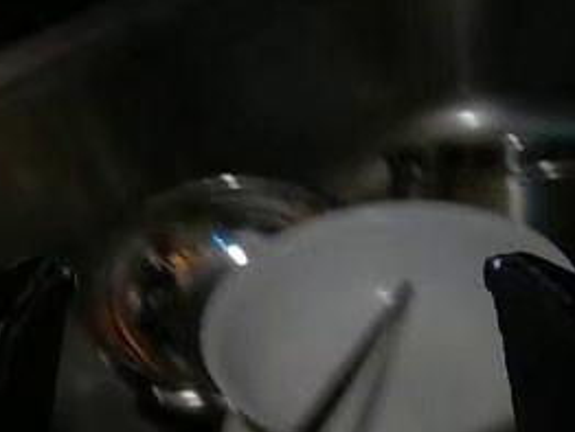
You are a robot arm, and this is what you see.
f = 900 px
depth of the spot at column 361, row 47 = 618 millimeters
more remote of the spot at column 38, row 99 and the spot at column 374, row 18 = the spot at column 374, row 18
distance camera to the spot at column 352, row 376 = 413 millimeters
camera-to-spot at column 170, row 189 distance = 550 millimeters
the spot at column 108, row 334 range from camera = 490 millimeters
